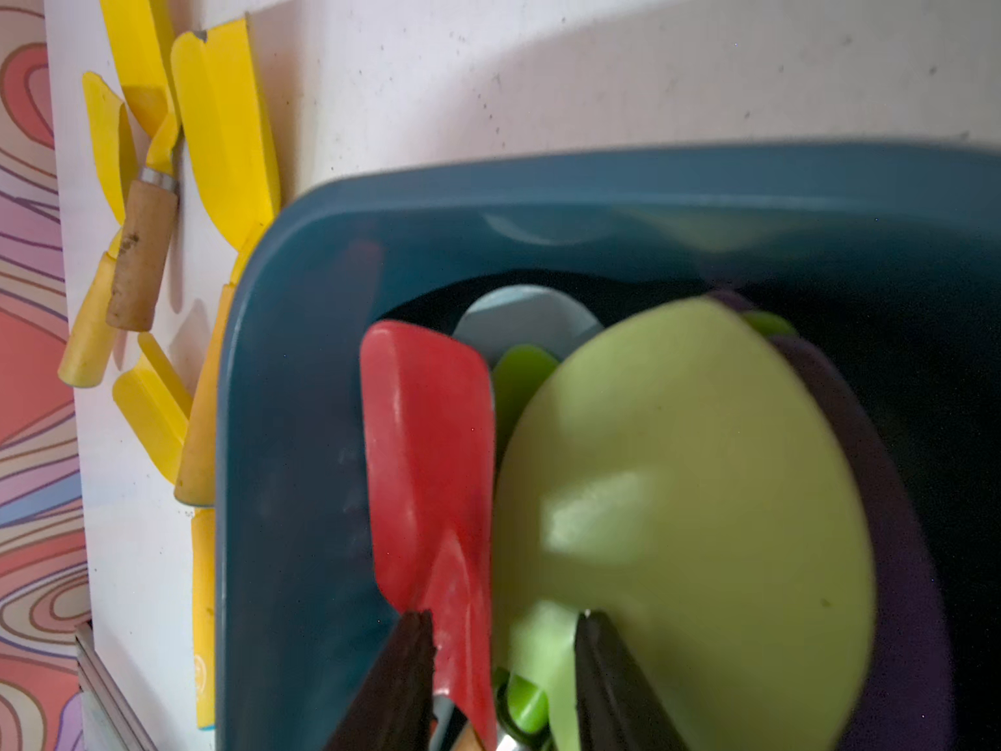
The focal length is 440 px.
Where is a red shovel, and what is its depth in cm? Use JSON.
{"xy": [423, 375], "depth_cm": 10.4}
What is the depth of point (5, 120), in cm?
42.5
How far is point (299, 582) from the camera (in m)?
0.136
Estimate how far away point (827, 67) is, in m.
0.089
